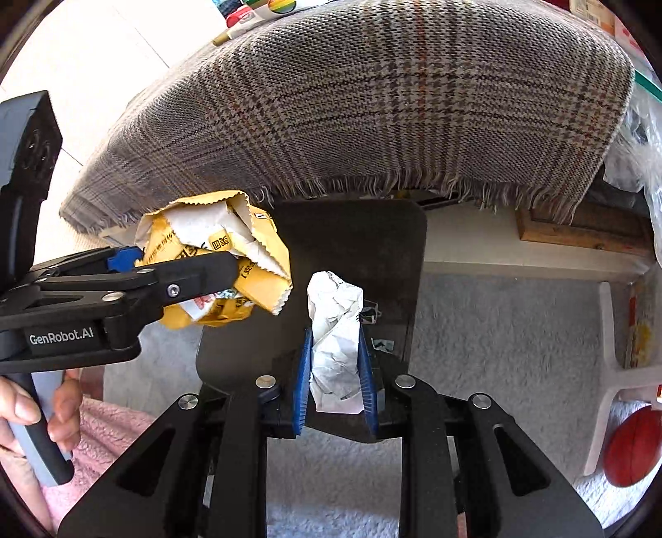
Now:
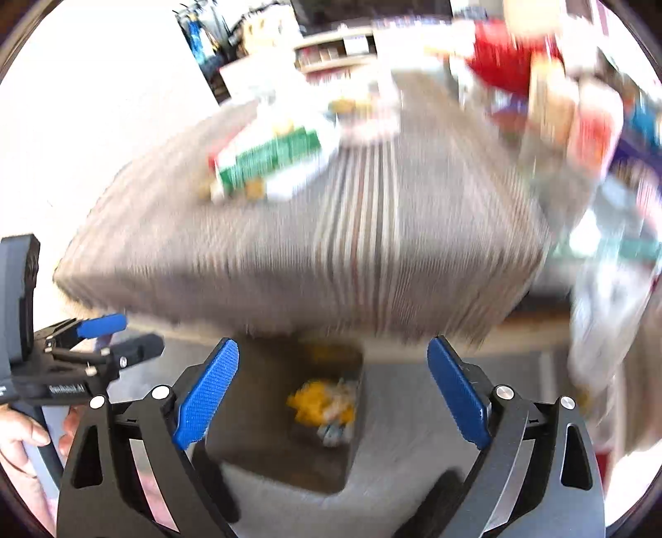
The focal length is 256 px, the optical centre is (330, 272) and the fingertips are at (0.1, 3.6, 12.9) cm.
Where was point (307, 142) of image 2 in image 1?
out of view
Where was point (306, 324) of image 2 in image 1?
[347, 173]
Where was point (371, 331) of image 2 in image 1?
[437, 187]
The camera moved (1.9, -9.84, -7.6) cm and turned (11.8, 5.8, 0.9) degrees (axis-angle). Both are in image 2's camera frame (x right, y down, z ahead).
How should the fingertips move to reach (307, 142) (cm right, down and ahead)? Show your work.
In image 1: out of view, so can't triangulate
Depth by eye: about 19.2 cm
Right of the camera: about -1.9 cm
Down from the camera: about -10.8 cm
From the fingertips = (right, down, depth) - fingertips = (-1.9, -10.8, 19.2) - (0.1, 3.6, 12.9) = (-2.0, -14.4, 6.3) cm
Between the fingers? no
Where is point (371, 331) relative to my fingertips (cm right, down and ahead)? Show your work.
In image 1: (437, 187)
Lens distortion: too large to triangulate
Depth by eye: about 28.1 cm
Right of the camera: about 4.6 cm
Down from the camera: about 6.7 cm
From the fingertips = (right, down, depth) - fingertips = (4.6, 6.7, 28.1) - (0.1, 3.6, 12.9) = (4.5, 3.1, 15.2) cm
Between the fingers? no
